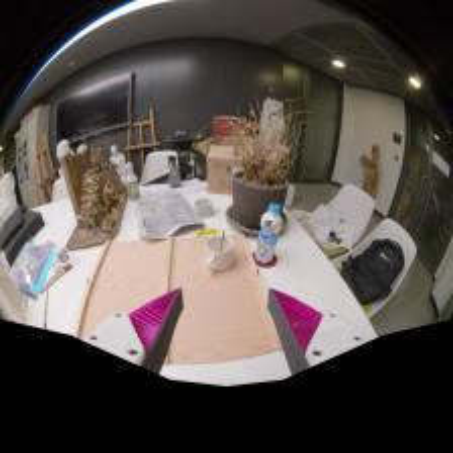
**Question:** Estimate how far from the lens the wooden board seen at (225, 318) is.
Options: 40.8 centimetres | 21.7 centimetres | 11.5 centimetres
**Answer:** 40.8 centimetres

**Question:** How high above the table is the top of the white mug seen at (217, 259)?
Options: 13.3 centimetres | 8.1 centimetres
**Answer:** 8.1 centimetres

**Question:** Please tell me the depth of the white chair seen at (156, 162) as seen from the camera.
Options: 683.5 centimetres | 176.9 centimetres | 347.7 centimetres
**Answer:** 176.9 centimetres

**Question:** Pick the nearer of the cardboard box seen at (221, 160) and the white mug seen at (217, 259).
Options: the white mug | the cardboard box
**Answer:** the white mug

